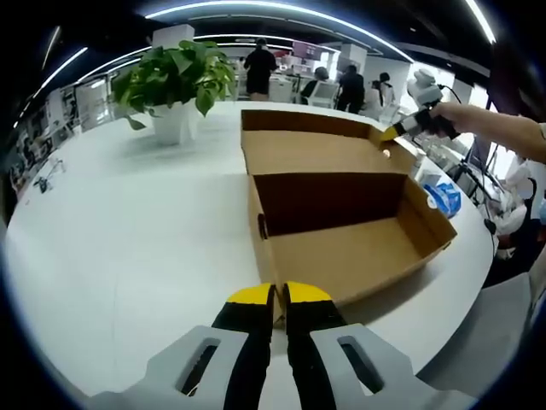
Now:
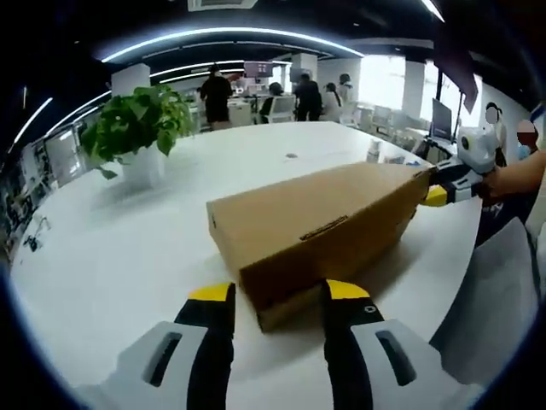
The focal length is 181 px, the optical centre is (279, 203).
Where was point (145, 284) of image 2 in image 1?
[154, 248]
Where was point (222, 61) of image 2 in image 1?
[270, 35]
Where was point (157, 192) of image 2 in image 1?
[186, 151]
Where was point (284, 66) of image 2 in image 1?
[332, 53]
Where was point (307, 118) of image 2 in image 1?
[347, 109]
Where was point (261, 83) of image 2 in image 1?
[307, 64]
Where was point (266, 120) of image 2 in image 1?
[306, 102]
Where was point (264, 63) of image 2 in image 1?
[313, 46]
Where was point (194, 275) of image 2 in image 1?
[211, 248]
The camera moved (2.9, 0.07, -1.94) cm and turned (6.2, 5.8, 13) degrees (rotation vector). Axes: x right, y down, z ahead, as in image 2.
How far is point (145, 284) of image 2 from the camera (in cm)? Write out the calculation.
Same point in image 1: (154, 248)
Lens distortion: too large to triangulate
Depth ≈ 19.8 cm
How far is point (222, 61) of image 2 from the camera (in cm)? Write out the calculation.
Same point in image 1: (270, 35)
Lens distortion: too large to triangulate
Depth ≈ 450.4 cm
